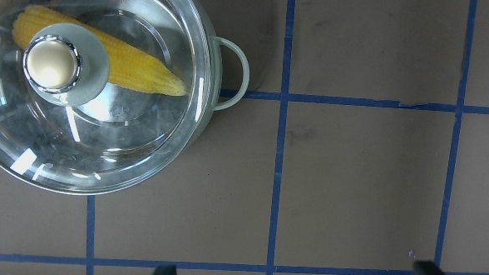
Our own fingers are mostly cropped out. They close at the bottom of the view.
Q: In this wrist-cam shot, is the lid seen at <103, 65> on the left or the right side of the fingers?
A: left
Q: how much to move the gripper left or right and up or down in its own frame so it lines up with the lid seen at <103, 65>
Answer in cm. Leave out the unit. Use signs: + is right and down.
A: (-14.6, -9.6)
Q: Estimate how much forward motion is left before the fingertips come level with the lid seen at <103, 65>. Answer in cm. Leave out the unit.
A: 17.1
